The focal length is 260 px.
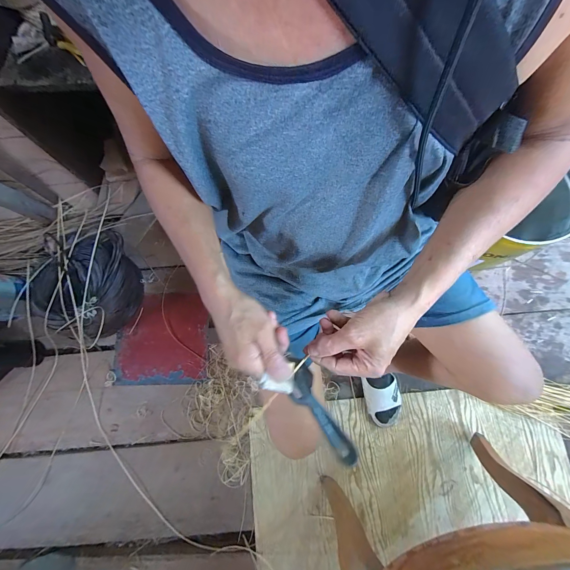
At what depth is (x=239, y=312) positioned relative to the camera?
0.937 ft

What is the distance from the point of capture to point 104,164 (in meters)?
0.886

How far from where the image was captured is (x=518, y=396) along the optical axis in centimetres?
37.6

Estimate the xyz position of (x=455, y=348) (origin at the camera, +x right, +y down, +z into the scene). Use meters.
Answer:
(0.278, 0.103, 0.419)

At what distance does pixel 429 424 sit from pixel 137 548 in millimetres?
949

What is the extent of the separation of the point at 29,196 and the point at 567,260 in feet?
6.042

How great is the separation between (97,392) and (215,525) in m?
0.550

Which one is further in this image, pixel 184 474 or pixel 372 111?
pixel 184 474

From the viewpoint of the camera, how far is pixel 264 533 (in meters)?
0.738

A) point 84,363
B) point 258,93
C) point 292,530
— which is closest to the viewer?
point 258,93

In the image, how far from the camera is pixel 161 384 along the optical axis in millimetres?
854

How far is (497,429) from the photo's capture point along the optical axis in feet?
2.546

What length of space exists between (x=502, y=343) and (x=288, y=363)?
33.4cm

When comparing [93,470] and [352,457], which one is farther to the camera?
[93,470]

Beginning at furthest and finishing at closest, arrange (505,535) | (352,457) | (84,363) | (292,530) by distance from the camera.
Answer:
(84,363) > (292,530) > (505,535) > (352,457)

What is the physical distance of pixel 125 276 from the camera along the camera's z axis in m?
0.824

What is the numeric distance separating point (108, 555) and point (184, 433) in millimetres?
391

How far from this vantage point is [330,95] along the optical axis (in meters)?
0.178

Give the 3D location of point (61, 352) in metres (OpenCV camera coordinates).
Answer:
(-0.755, 0.227, 0.869)

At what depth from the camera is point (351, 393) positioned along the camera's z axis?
2.702 ft

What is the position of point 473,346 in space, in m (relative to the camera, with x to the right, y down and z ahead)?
(0.293, 0.095, 0.401)

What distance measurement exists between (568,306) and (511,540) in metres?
0.789

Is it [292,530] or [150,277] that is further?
[150,277]
